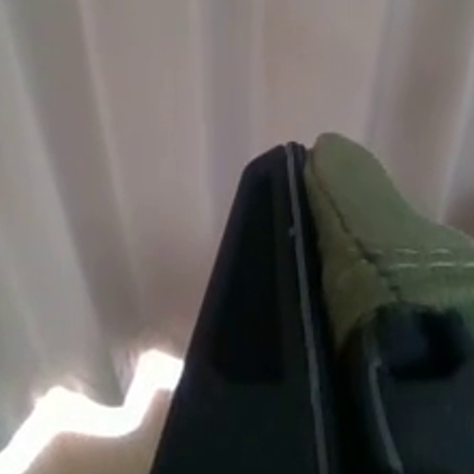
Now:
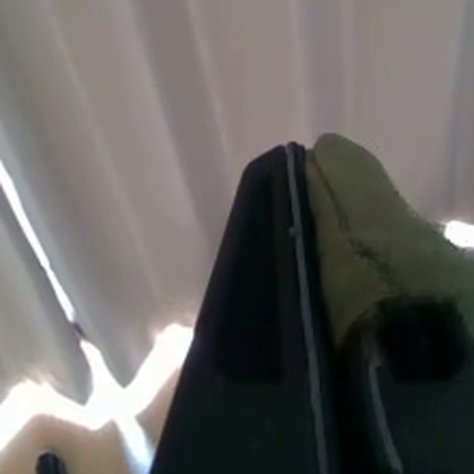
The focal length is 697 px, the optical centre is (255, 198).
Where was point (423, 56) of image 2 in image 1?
[328, 127]
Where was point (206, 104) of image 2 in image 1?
[100, 162]
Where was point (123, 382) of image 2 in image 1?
out of view
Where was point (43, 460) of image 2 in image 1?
out of view
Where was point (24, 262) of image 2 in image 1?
out of view
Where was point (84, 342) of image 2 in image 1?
out of view
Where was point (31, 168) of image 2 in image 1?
out of view
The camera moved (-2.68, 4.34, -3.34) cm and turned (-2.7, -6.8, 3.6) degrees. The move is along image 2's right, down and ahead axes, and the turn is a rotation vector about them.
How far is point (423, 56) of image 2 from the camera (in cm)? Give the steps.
Match in image 1: (328, 127)
Lens distortion: small
With the camera's turn undone = (328, 127) rotated by (2.7, 6.8, -3.6) degrees = (408, 85)
Parallax in y = 85 - 56 = 29 px
Pixels from centre = 85 - 198 = -113 px
Depth = (focal length * move down - pixels from centre * move ahead) / parallax = (697 * 4.34 - (-113) * (-3.34)) / 29 = (3024.98 - 377.42) / 29 = 2647.56 / 29 = 91.3 cm
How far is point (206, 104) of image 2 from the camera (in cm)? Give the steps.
Match in image 1: (100, 162)
Lens distortion: small
With the camera's turn undone = (100, 162) rotated by (2.7, 6.8, -3.6) degrees = (182, 137)
Parallax in y = 137 - 104 = 33 px
Pixels from centre = 137 - 198 = -61 px
Depth = (focal length * move down - pixels from centre * move ahead) / parallax = (697 * 4.34 - (-61) * (-3.34)) / 33 = (3024.98 - 203.74) / 33 = 2821.24 / 33 = 85.5 cm
